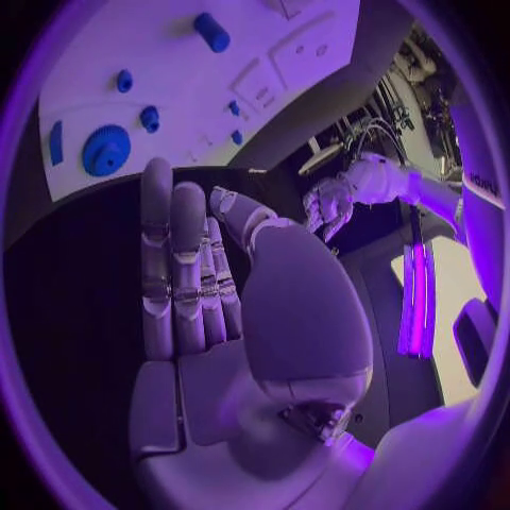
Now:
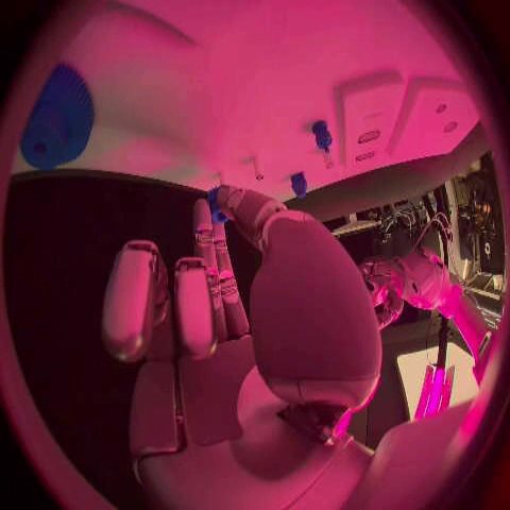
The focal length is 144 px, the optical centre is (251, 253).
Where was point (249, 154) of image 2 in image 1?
[200, 135]
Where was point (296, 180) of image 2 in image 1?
[236, 136]
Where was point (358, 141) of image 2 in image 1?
[258, 98]
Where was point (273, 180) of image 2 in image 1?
[219, 142]
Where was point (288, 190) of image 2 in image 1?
[232, 145]
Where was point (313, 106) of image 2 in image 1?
[223, 98]
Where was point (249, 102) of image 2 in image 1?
[192, 113]
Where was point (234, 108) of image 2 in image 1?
[186, 119]
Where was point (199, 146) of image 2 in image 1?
[174, 142]
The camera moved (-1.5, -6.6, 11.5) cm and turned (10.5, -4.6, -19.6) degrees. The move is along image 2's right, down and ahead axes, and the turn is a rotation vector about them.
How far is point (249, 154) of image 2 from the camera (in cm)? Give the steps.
Match in image 1: (200, 135)
Lens distortion: too large to triangulate
Estimated depth: about 12.8 cm
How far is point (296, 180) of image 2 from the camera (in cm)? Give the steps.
Match in image 1: (236, 136)
Lens distortion: too large to triangulate
Estimated depth: about 17.4 cm
